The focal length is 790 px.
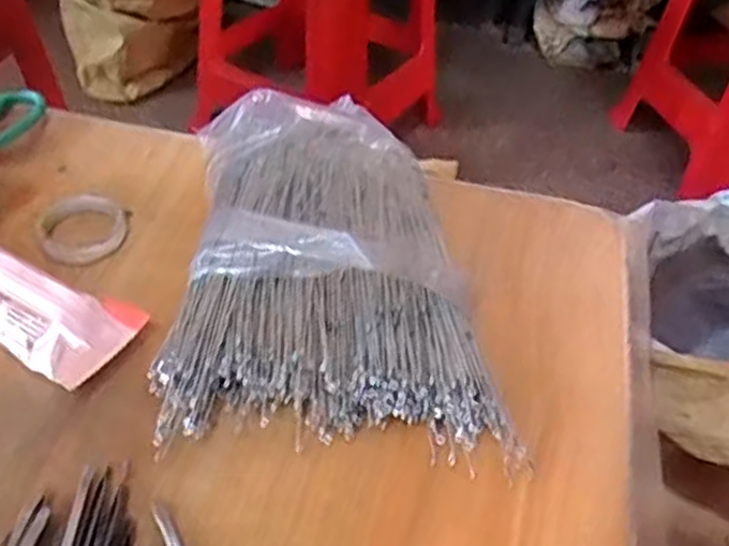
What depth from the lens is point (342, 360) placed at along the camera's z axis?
360 millimetres

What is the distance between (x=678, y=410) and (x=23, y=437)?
354 mm

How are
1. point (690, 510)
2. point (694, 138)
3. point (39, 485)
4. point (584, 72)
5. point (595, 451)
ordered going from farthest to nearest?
point (584, 72), point (694, 138), point (690, 510), point (595, 451), point (39, 485)

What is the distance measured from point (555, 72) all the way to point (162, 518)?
6.057 ft

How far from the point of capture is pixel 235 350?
0.349 metres

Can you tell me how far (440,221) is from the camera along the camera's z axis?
0.434 m

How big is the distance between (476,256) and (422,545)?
0.562 ft

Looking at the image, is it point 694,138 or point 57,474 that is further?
point 694,138

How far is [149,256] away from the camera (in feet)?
1.408

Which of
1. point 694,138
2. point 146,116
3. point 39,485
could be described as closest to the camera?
point 39,485

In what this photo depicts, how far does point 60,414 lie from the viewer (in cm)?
34.3

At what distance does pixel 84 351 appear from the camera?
354mm

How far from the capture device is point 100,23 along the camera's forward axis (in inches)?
66.38

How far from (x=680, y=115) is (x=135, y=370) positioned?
141.9cm

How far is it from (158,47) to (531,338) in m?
1.459

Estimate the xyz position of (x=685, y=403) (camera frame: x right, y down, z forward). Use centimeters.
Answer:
(18.8, 7.7, 46.0)

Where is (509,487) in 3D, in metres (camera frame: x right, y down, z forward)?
(0.061, 0.089, 0.327)

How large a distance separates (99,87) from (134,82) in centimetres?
7.6

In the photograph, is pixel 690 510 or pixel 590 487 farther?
pixel 690 510

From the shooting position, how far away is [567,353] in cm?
39.3

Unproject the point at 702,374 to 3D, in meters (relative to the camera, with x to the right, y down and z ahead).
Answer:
(0.198, 0.060, 0.460)

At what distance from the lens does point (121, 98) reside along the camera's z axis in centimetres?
169.2

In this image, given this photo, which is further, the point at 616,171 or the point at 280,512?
the point at 616,171
